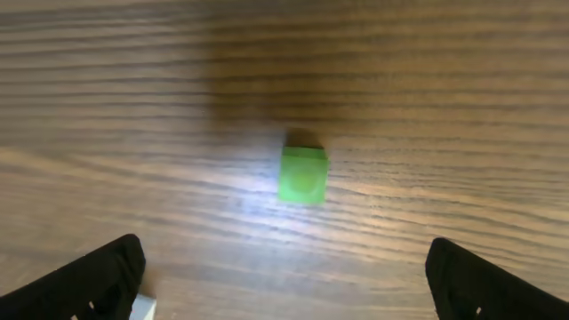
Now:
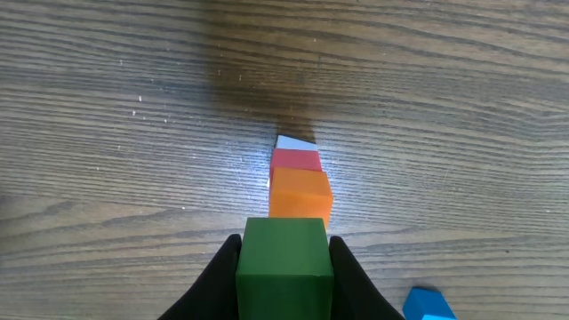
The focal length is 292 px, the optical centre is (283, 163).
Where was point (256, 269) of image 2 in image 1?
moved
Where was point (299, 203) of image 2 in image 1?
out of view
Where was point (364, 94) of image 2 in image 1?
[191, 263]
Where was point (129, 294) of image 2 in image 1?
out of view
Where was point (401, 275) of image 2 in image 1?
out of view
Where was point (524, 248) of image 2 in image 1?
out of view
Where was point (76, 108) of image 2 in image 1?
out of view
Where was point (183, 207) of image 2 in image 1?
out of view
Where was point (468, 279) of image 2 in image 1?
out of view
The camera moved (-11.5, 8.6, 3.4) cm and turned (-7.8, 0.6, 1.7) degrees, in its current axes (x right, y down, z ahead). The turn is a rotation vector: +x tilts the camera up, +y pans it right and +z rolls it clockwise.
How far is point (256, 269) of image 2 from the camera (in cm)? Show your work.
Match in image 1: it moved, so can't triangulate
Depth by eye ≈ 8.2 cm
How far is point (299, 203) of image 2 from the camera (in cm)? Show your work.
Match in image 1: out of view, so can't triangulate
Depth by eye ≈ 13.6 cm
